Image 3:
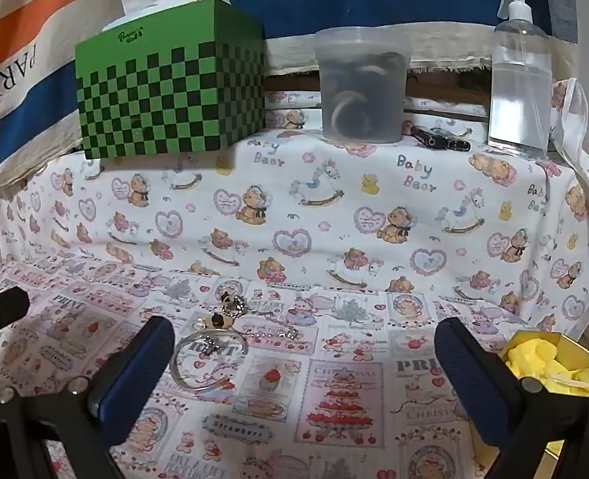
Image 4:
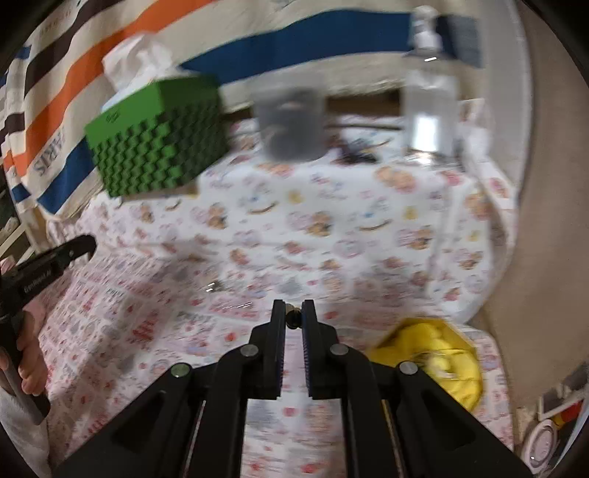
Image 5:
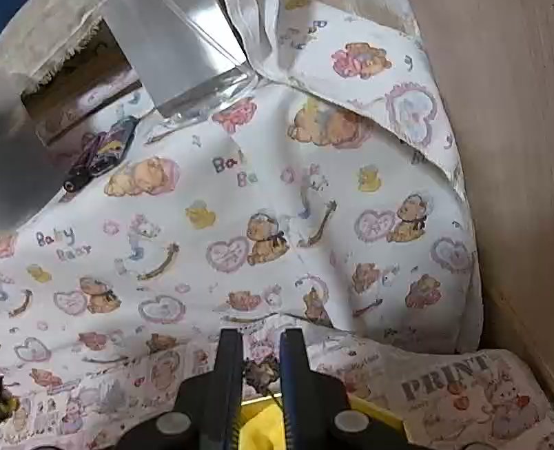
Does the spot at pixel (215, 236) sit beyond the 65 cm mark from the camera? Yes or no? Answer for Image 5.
No.
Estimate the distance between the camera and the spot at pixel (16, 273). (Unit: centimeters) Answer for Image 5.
About 26.3 cm.
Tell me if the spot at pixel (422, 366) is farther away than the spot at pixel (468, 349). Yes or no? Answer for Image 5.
No.
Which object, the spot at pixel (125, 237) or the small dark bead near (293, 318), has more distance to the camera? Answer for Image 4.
Looks like the spot at pixel (125, 237).
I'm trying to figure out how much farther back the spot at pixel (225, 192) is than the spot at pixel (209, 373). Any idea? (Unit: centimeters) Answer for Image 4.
It's 18.9 cm farther away.
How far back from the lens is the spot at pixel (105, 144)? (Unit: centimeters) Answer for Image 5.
It's 27.3 cm away.
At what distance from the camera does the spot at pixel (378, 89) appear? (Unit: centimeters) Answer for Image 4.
It's 20.8 cm away.
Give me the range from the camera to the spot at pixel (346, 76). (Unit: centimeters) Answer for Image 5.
About 21.4 cm from the camera.
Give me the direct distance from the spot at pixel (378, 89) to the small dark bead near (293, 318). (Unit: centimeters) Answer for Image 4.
Around 26.7 cm, point to point.
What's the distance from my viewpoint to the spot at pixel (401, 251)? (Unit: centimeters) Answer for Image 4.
Estimated at 25.7 cm.
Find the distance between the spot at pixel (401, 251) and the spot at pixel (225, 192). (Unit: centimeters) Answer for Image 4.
Around 22.8 cm.
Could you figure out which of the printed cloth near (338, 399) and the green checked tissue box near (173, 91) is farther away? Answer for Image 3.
The green checked tissue box, I'd say.
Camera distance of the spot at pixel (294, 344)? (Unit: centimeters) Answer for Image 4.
It's about 21.7 cm away.
